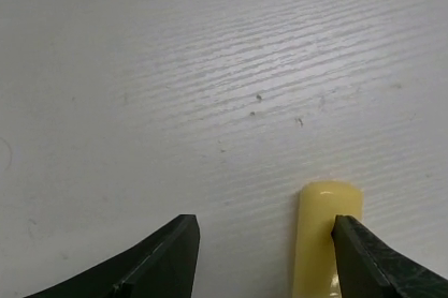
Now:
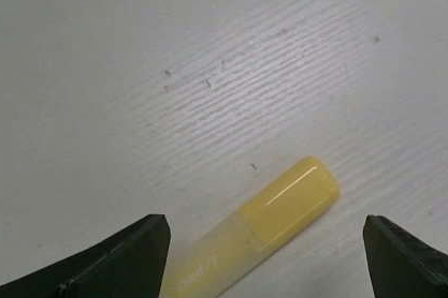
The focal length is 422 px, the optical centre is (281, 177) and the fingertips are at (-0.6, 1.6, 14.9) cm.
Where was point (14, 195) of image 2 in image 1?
[49, 191]
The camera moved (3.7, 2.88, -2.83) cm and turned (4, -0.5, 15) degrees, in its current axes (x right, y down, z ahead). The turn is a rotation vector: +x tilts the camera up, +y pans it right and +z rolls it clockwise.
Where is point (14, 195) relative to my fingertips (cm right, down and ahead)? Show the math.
In image 1: (49, 191)
Lens distortion: small
Without the rotation = (49, 191) rotated by (-4, 0.5, -15) degrees = (67, 280)
Parallax in y = 280 − 195 = 85 px
Pixels from centre = 280 − 177 = 103 px
Depth = (focal length × move down − pixels from centre × move ahead) / parallax = (422 × 2.88 − 103 × (-2.83)) / 85 = (1215.36 − (-291.49)) / 85 = 1506.85 / 85 = 17.7 cm
Right of the camera = (x − centre x) × depth / focal length = (14 − 281) × 17.7 / 422 = -11.2 cm
Down from the camera = (y − centre y) × depth / focal length = (195 − 177) × 17.7 / 422 = 0.8 cm
From the fingertips = (right, down, depth) − fingertips = (-11.2, 0.8, 17.7) − (-0.6, 1.6, 14.9) = (-10.6, -0.8, 2.8) cm
Between the fingers? no
